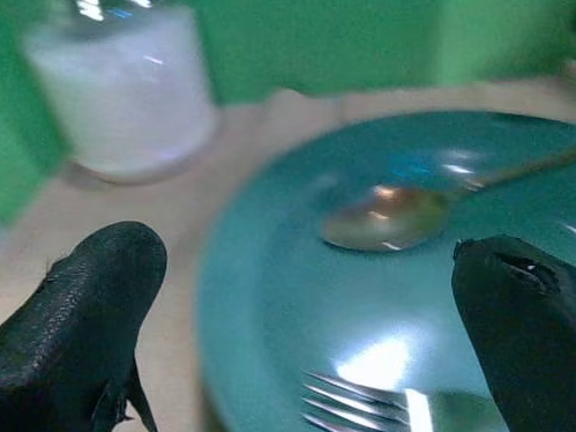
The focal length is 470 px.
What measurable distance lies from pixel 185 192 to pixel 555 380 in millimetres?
256

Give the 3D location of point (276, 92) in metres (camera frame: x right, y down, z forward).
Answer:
(-0.010, -0.096, 0.367)

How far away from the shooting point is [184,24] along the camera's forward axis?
0.289 metres

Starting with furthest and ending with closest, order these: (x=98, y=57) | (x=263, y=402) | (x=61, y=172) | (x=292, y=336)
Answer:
(x=61, y=172) > (x=98, y=57) > (x=292, y=336) > (x=263, y=402)

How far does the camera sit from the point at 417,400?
0.577ft

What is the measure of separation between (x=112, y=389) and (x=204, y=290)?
12.5 centimetres

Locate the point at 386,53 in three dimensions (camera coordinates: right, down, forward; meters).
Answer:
(0.072, -0.119, 0.346)

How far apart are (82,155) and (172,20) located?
10.4 cm

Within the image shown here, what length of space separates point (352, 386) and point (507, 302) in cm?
11.1

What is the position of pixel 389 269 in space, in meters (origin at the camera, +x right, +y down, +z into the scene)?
(0.048, 0.026, 0.227)

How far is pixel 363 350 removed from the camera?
195mm

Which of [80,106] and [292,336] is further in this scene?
[80,106]

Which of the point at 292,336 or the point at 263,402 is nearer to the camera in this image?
the point at 263,402

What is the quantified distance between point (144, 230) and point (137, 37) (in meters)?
0.207

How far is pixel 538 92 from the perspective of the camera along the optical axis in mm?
336

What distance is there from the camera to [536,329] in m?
0.074

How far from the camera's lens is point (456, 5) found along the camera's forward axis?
324mm

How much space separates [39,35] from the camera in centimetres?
25.1

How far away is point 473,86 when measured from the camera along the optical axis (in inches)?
13.95

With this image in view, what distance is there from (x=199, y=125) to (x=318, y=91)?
0.105 m

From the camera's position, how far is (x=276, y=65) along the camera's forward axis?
1.157ft

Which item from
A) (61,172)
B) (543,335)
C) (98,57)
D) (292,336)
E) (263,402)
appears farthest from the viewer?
(61,172)

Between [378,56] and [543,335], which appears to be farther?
[378,56]
